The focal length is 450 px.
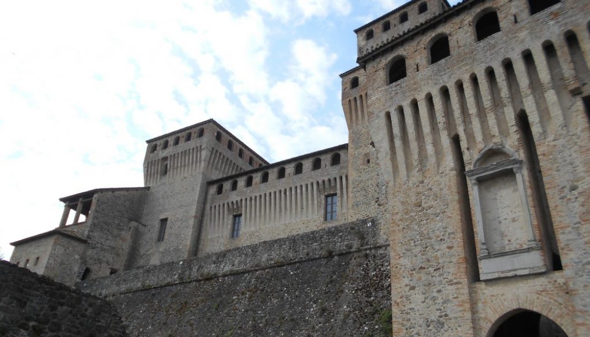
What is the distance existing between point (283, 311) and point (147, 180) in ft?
80.8

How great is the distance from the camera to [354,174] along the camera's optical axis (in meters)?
24.8

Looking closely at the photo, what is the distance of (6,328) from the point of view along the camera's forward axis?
10180mm

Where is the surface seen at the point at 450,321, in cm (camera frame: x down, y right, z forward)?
(356, 362, 1058)

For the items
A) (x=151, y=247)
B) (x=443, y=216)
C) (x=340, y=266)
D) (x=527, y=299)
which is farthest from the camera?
(x=151, y=247)

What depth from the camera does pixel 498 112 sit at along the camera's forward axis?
11930 mm

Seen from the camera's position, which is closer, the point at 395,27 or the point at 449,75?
the point at 449,75

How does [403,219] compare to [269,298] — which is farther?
[269,298]

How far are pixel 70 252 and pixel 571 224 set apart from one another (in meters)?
27.8

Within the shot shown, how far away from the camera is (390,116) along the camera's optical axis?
14.3 meters

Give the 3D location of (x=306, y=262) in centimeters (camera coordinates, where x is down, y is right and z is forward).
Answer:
(337, 42, 1631)

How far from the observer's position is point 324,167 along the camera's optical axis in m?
28.1

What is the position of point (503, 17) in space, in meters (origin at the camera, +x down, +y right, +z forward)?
(-4.24, 5.84, 12.74)

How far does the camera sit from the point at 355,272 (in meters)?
14.5

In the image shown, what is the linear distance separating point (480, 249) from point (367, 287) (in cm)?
395

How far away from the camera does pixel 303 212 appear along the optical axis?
1094 inches

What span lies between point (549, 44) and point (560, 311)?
6.55 meters

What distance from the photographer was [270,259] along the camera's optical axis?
17406 mm

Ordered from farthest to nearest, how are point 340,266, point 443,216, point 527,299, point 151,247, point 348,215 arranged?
point 151,247, point 348,215, point 340,266, point 443,216, point 527,299

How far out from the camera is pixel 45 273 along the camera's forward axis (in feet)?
87.8

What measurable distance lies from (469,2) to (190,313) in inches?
578

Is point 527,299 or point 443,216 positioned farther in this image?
point 443,216

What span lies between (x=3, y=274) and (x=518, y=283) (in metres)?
11.8
